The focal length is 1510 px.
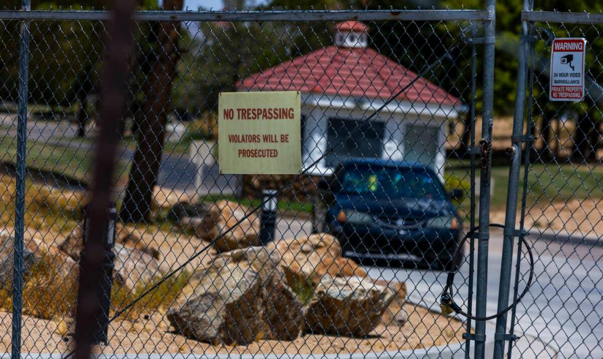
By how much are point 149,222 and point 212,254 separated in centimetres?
552

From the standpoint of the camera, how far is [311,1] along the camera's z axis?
65.0 meters

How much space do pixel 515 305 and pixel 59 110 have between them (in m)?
2.98

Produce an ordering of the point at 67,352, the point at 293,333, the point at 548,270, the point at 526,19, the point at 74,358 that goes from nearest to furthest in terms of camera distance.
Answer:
the point at 74,358, the point at 526,19, the point at 67,352, the point at 293,333, the point at 548,270

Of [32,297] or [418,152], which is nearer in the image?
[32,297]

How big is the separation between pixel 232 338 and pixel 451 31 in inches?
1988

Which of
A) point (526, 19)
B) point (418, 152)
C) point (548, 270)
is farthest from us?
point (418, 152)

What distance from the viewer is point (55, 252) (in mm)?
13492

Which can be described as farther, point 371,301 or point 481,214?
point 371,301

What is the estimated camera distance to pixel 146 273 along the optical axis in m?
13.7

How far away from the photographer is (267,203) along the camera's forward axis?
19.0 meters

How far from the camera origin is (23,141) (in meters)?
8.16

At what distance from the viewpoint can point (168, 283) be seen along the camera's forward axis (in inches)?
511

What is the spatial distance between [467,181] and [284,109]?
3235 cm

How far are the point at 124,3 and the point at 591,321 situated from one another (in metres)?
14.2

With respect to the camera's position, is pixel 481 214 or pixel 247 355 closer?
pixel 481 214

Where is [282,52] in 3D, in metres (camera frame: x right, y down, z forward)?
(-0.74, -5.02, 59.50)

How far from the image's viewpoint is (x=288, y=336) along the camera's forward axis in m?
11.5

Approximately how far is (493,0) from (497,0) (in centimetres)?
6008

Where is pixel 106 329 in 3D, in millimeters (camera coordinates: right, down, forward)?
(-1280, 989, 9906)

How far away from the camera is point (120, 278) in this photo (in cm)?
1265

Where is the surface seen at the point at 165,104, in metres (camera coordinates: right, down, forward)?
(-2.07, -1.14, 22.84)

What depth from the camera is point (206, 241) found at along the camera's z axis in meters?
22.3
